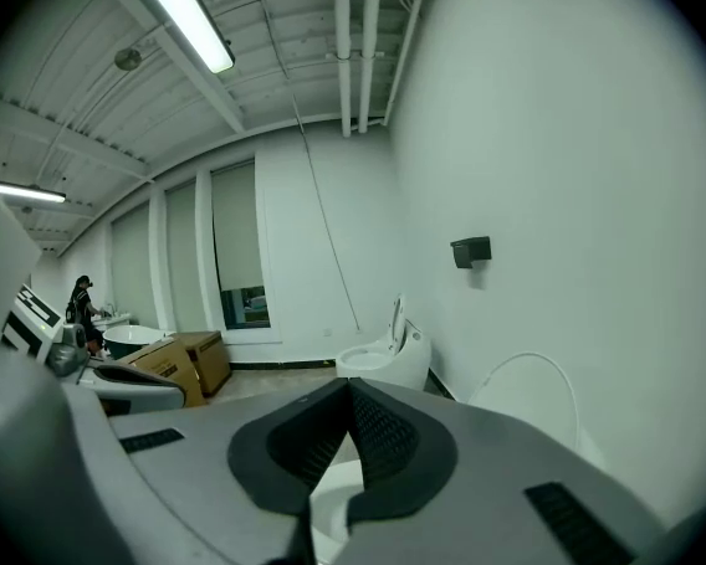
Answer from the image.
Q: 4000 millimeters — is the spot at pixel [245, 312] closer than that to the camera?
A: yes
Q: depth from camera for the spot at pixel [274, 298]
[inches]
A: 79.2 inches
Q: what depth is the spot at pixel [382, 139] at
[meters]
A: 1.920 meters
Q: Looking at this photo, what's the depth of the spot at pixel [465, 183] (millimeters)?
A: 842 millimeters
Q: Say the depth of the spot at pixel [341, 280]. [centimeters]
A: 200.7 centimeters
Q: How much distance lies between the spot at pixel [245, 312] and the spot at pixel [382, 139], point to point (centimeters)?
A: 275.9 centimeters
